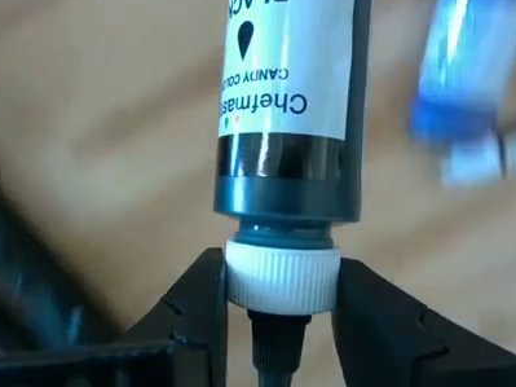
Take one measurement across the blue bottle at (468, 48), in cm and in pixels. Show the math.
Actual size ~ 3.6 cm
Edge pixels: (428, 36), (515, 63)
Apparent size = sqrt((515 - 428)**2 + (63 - 36)**2) = 91 px
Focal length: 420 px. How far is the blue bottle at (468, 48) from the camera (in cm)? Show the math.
Distance from the camera = focal length * actual size / apparent size = 420 * 3.6 / 91 = 16.6 cm
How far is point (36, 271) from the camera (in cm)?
22.2
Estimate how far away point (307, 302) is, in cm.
8.7
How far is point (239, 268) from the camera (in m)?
0.09
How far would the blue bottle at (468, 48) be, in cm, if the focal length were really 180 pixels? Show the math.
Distance from the camera = focal length * actual size / apparent size = 180 * 3.6 / 91 = 7.1 cm
